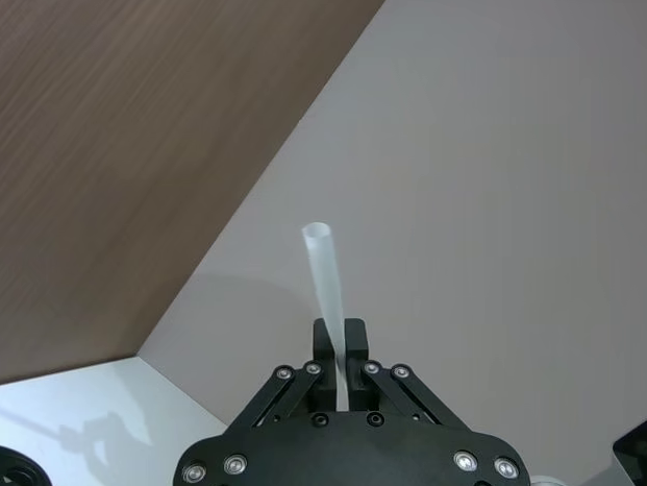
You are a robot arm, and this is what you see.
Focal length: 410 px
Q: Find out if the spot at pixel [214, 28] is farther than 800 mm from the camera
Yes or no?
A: No
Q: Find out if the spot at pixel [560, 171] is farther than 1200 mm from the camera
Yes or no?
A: No
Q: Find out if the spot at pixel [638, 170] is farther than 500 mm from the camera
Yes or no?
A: Yes
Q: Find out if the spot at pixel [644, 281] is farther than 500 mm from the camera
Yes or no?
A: Yes
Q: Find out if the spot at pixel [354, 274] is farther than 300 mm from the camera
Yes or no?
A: Yes
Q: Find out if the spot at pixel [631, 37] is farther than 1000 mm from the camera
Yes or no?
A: No
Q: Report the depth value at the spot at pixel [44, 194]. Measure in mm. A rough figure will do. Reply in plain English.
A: The depth is 367 mm.
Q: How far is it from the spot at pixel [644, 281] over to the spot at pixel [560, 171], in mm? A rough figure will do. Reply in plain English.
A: Around 222 mm.
